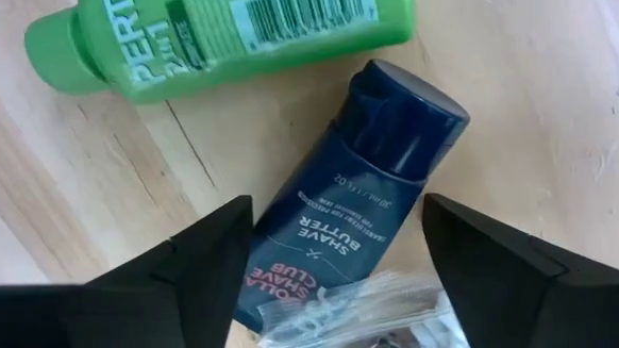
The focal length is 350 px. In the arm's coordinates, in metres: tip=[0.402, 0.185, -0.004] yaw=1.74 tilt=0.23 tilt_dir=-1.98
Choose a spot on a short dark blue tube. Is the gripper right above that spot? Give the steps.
Short dark blue tube: at (356, 199)
Spot straight below the gripper: (345, 214)
Error right in the image ≈ 0.005 m
Error up in the image ≈ 0.013 m
Image right, in the arm's axes = (cos(yaw), sin(yaw)) = (cos(1.74), sin(1.74)) = (-0.168, 0.986)
Image up, in the arm's axes = (-sin(yaw), cos(yaw)) = (-0.986, -0.168)
Move = error right × image right + error up × image up = 0.005 × (-0.168, 0.986) + 0.013 × (-0.986, -0.168) = (-0.014, 0.003) m
Target = tip + move = (0.402, 0.185) + (-0.014, 0.003) = (0.388, 0.188) m
Length of the move = √((-0.014)² + 0.003²) = 0.014 m
Lined up (within 0.02 m)? 0.014 < 0.02, so yes
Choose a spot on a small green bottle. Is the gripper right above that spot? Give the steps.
Small green bottle: at (230, 22)
Spot straight below the gripper: (345, 214)
Error right in the image ≈ -0.023 m
Error up in the image ≈ 0.054 m
Image right, in the arm's axes = (cos(yaw), sin(yaw)) = (cos(1.74), sin(1.74)) = (-0.168, 0.986)
Image up, in the arm's axes = (-sin(yaw), cos(yaw)) = (-0.986, -0.168)
Move = error right × image right + error up × image up = -0.023 × (-0.168, 0.986) + 0.054 × (-0.986, -0.168) = (-0.049, -0.032) m
Target = tip + move = (0.402, 0.185) + (-0.049, -0.032) = (0.353, 0.153) m
Length of the move = √((-0.049)² + (-0.032)²) = 0.059 m
Lined up (within 0.02 m)? 0.059 ≥ 0.02, so no
